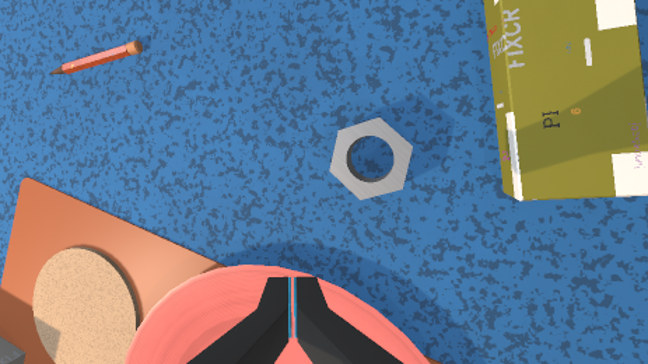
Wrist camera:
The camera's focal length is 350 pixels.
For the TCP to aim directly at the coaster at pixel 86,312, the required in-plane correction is 15.4 centimetres to the left and 8.6 centimetres down.
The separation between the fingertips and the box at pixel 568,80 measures 14.4 centimetres.
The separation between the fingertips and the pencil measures 21.9 centimetres.
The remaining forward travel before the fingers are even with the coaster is 13.5 centimetres.
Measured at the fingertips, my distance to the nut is 7.8 centimetres.
